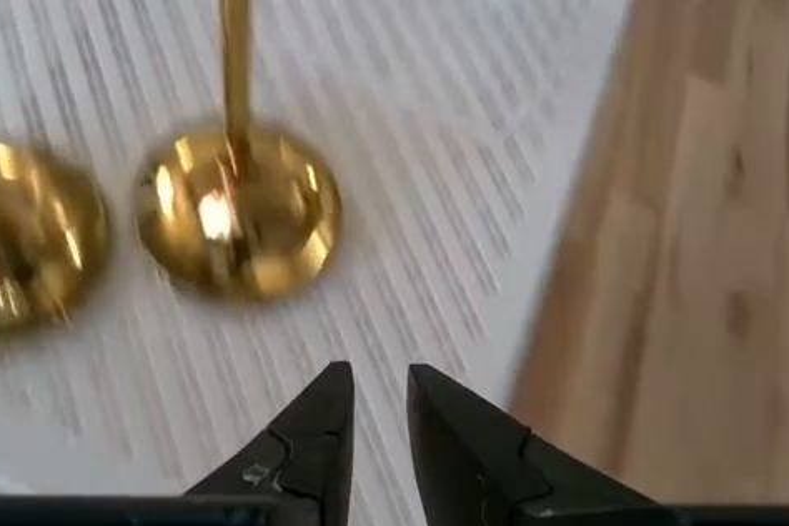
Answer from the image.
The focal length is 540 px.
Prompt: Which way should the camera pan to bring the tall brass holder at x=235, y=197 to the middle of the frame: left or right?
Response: left

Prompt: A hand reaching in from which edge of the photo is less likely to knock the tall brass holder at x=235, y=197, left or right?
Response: right

